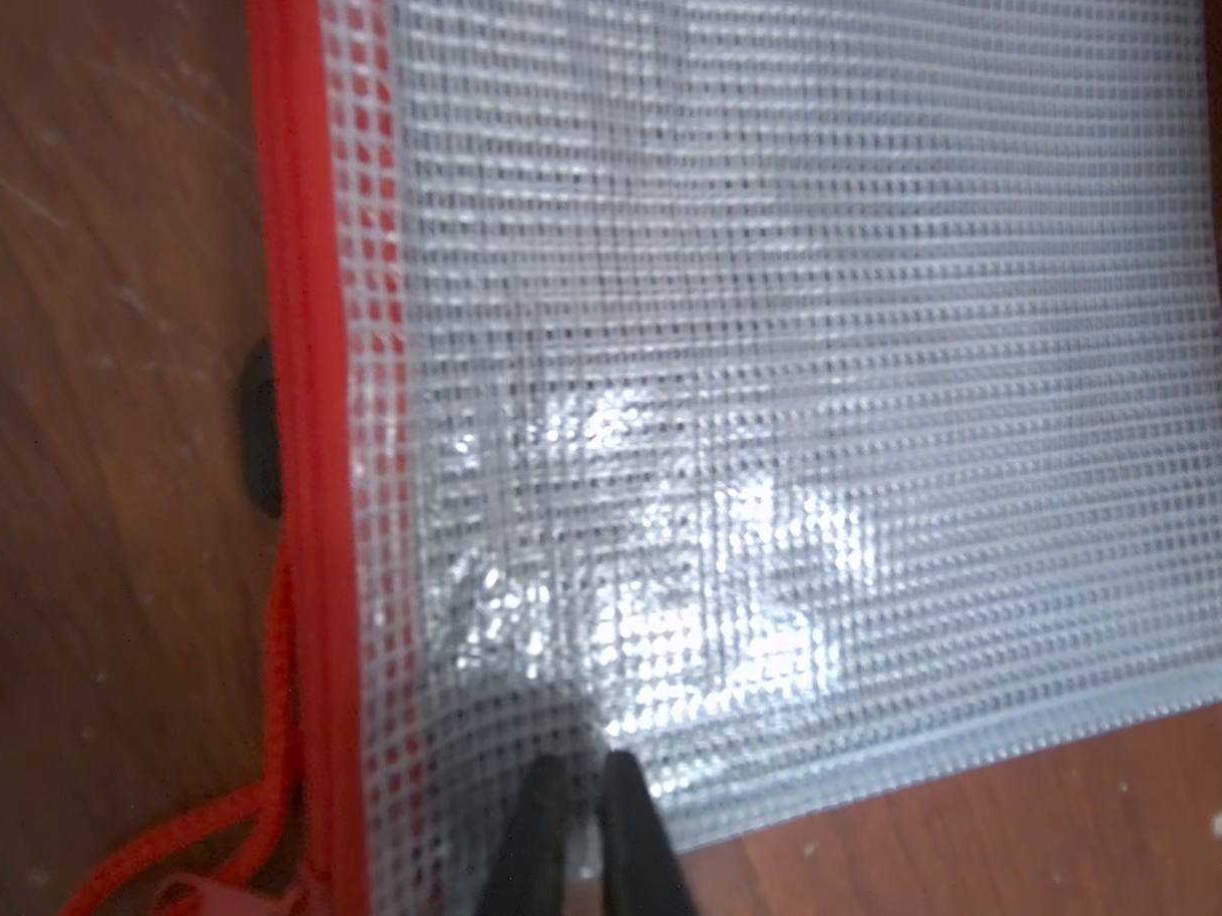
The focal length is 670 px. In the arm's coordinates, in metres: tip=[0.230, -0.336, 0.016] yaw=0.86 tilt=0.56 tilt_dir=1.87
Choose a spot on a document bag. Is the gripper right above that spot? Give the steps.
Document bag: at (785, 296)
Where the gripper would land: (587, 747)
Offset right in the image ≈ 0.029 m
Offset up in the image ≈ 0.062 m
Image right, in the arm's axes = (cos(yaw), sin(yaw)) = (cos(0.86), sin(0.86)) = (0.652, 0.758)
Image up, in the arm's axes = (-sin(yaw), cos(yaw)) = (-0.758, 0.652)
Move = offset right * image right + offset up * image up = 0.029 * (0.652, 0.758) + 0.062 * (-0.758, 0.652) = (-0.028, 0.062) m
Goal = tip + move = (0.230, -0.336) + (-0.028, 0.062) = (0.202, -0.274) m
Length of the move = sqrt((-0.028)^2 + 0.062^2) = 0.068 m
Lined up (within 0.02 m)? 0.068 >= 0.02, so no
